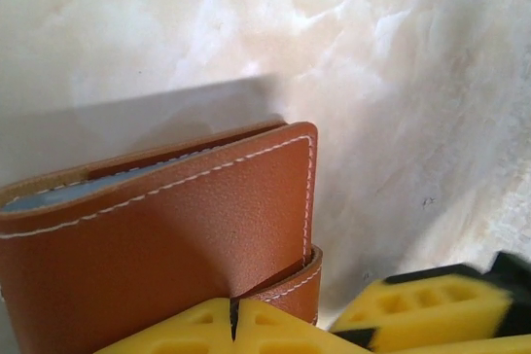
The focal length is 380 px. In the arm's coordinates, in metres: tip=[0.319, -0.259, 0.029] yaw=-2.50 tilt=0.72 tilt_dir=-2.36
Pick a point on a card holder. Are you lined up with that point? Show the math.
Card holder: at (108, 247)
Spot straight below the gripper: (192, 286)
Error right in the picture ≈ -0.028 m
Error up in the picture ≈ 0.030 m
Picture right, in the arm's axes = (cos(yaw), sin(yaw)) = (cos(-2.50), sin(-2.50)) = (-0.801, -0.598)
Picture up, in the arm's axes = (-sin(yaw), cos(yaw)) = (0.598, -0.801)
Move = error right · picture right + error up · picture up = -0.028 · (-0.801, -0.598) + 0.030 · (0.598, -0.801) = (0.040, -0.007) m
New position = tip + move = (0.319, -0.259) + (0.040, -0.007) = (0.359, -0.266) m
Length of the move = √(0.040² + (-0.007)²) = 0.041 m
Lined up (within 0.02 m)? 0.041 ≥ 0.02, so no
